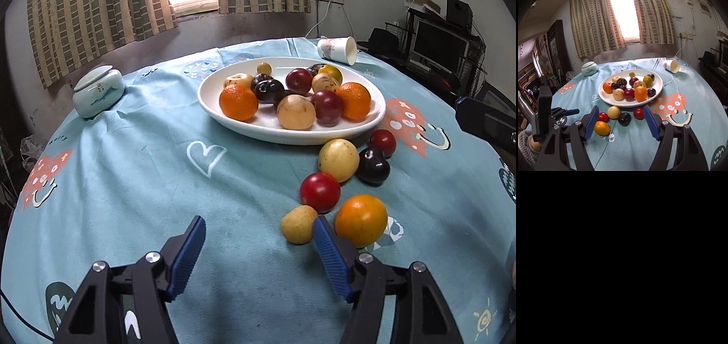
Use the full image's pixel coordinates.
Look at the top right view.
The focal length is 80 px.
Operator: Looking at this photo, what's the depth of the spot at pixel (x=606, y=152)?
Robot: 13.7 centimeters.
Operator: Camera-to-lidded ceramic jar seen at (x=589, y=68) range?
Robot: 55.1 centimeters.
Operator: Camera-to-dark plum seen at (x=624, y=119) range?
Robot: 19.2 centimeters.
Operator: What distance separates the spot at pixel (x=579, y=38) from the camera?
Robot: 105.6 centimeters.
